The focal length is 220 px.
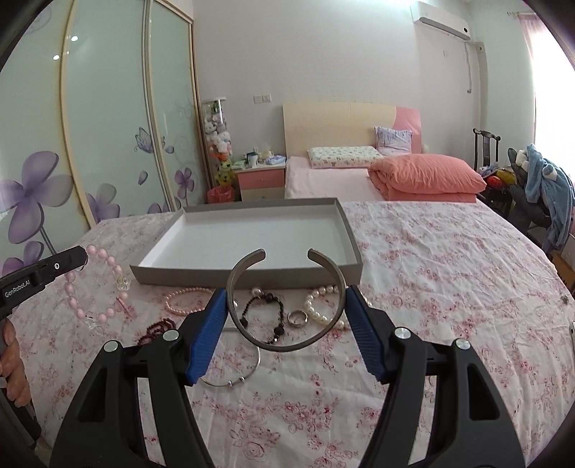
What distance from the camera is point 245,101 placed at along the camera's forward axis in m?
1.95

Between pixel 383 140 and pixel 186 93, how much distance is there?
2.00 meters

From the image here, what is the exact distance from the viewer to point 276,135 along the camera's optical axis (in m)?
2.13

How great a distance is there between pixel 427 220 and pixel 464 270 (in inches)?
6.32

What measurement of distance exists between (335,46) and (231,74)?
110.0cm

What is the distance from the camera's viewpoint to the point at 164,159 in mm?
1448

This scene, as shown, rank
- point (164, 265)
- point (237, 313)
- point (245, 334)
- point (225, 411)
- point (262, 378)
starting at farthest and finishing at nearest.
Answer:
point (164, 265)
point (237, 313)
point (262, 378)
point (225, 411)
point (245, 334)

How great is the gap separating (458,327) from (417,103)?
2.60 meters

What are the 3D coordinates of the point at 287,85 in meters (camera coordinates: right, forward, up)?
(0.004, 1.869, 1.478)

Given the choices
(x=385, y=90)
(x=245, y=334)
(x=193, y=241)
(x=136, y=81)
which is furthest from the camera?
(x=385, y=90)

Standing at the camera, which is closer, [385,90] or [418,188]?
[418,188]

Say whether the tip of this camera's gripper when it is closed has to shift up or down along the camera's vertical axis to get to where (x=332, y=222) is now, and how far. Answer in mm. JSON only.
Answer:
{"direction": "up", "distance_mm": 57}

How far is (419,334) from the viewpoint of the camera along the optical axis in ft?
0.61

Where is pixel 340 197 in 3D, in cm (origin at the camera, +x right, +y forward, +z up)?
(31.4, 127.3, 21.1)

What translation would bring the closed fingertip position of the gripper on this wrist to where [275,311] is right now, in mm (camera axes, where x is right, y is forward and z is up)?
(-14, 110, -51)

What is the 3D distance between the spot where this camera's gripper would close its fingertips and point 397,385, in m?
0.09

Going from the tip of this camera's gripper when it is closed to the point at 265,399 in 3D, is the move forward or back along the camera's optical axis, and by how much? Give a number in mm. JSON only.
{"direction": "forward", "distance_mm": 21}

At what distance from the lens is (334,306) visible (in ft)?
0.78

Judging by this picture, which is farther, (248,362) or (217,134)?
(217,134)

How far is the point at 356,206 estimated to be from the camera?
0.46m

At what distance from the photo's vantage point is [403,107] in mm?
1886

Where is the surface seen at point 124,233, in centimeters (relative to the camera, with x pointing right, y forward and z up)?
(-39.9, 44.0, 0.0)

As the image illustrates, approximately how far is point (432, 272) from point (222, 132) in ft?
7.05

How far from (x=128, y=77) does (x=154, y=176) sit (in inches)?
30.56

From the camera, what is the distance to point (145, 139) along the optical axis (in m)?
1.22

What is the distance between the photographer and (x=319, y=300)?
0.25 meters

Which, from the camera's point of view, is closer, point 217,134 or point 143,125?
point 143,125
